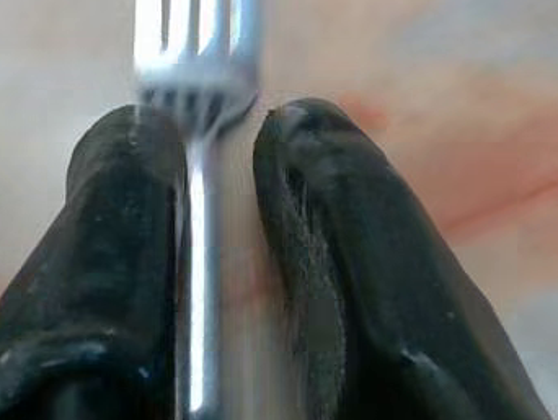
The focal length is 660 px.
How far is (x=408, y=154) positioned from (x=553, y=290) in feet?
0.106

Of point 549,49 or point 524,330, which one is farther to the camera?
point 549,49

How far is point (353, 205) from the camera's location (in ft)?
0.236

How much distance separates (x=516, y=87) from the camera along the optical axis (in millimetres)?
131

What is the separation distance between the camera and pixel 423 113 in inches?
4.88

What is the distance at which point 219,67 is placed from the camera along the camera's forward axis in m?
0.121

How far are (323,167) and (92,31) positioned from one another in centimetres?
6.5

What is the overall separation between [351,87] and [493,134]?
2.7cm

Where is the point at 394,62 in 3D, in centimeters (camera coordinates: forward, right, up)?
(12.9, 2.2, 2.8)

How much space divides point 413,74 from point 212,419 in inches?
2.99

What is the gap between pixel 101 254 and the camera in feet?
0.201

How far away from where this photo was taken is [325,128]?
0.315 ft

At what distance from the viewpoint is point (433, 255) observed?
69mm

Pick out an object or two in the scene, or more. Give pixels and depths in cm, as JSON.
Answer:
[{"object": "fork", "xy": [199, 77], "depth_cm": 12.0}]

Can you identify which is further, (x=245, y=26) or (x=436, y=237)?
(x=245, y=26)

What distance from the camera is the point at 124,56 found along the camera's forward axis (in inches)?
4.66

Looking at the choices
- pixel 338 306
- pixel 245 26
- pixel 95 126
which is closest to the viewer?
pixel 338 306

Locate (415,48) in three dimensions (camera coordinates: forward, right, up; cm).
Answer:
(13.2, 2.6, 3.2)
